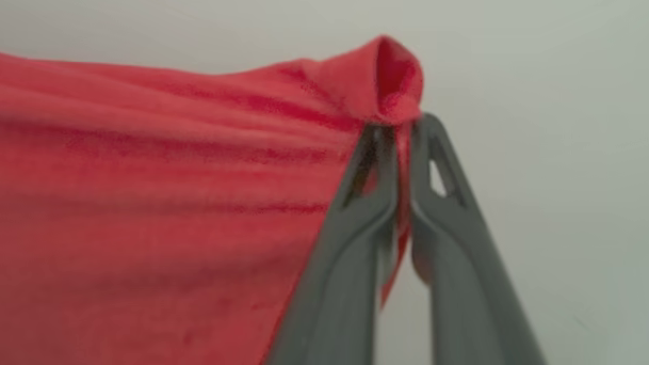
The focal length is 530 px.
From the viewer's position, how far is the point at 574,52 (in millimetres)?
241

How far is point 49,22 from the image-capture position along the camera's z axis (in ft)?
0.91

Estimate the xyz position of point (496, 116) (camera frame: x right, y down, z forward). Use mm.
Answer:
(91, -34, 267)

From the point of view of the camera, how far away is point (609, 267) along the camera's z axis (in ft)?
1.01

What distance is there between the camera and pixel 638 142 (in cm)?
26.2

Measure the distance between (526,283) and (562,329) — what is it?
4.8cm

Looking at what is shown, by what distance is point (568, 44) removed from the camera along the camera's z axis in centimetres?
23.9

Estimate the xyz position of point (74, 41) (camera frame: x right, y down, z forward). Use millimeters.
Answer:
(-130, -74, 282)

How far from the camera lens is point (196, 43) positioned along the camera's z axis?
0.886 ft

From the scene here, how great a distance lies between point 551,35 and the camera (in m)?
0.24

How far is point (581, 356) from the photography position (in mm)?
353

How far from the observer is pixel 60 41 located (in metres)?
0.28

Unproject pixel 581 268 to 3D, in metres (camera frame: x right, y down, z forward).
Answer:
(0.158, 0.054, 0.312)
